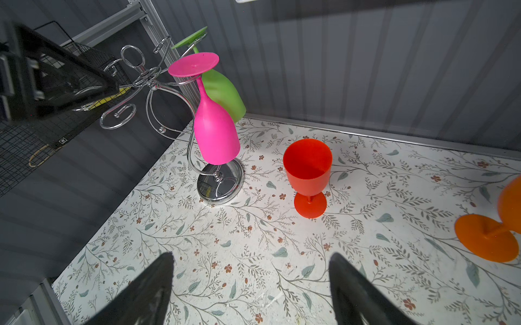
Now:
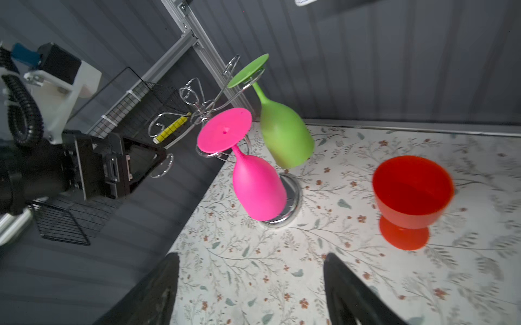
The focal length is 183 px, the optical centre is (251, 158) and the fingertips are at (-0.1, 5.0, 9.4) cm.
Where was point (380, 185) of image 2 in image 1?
[290, 162]
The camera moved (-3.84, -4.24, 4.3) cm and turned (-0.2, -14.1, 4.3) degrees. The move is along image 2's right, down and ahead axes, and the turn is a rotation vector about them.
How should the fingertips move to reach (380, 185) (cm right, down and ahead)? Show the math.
Match in image 1: (290, 162)
Lens distortion: small
Corrected for the turn = (290, 162) rotated by (0.2, 14.1, -4.3) degrees = (341, 157)
Parallax in x = 341 − 380 = -39 px
Pixels from centre = 341 − 251 = 90 px
Depth = (focal length × move right − pixels from centre × move ahead) / parallax = (183 × (-3.84) − 90 × 4.3) / (-39) = (-702.72 − 387) / (-39) = -1089.72 / (-39) = 27.9 cm
Right of the camera ≈ 19.9 cm
Down from the camera ≈ 4.0 cm
Offset = (right, down, depth) − fingertips = (19.9, 4.0, 27.9) − (-0.1, 5.0, 9.4) = (20.0, -1.0, 18.5) cm
Would the fingertips close on that exact spot? no
